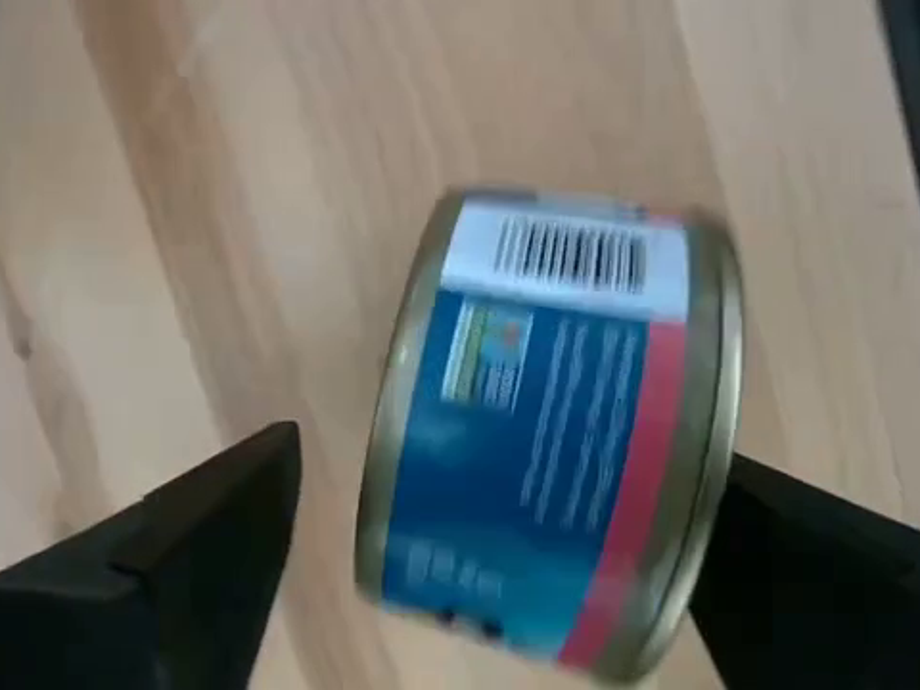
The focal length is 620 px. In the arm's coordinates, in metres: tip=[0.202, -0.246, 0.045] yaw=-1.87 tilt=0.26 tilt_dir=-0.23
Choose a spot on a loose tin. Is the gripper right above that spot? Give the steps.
Loose tin: at (547, 432)
Spot straight below the gripper: (467, 459)
Error right in the picture ≈ 0.006 m
Error up in the picture ≈ 0.013 m
Picture right, in the arm's axes = (cos(yaw), sin(yaw)) = (cos(-1.87), sin(-1.87)) = (-0.295, -0.956)
Picture up, in the arm's axes = (-sin(yaw), cos(yaw)) = (0.956, -0.295)
Move = error right * picture right + error up * picture up = 0.006 * (-0.295, -0.956) + 0.013 * (0.956, -0.295) = (0.011, -0.010) m
Target = tip + move = (0.202, -0.246) + (0.011, -0.010) = (0.213, -0.256) m
Length of the move = sqrt(0.011^2 + (-0.010)^2) = 0.015 m
Lined up (within 0.02 m)? 0.015 < 0.02, so yes
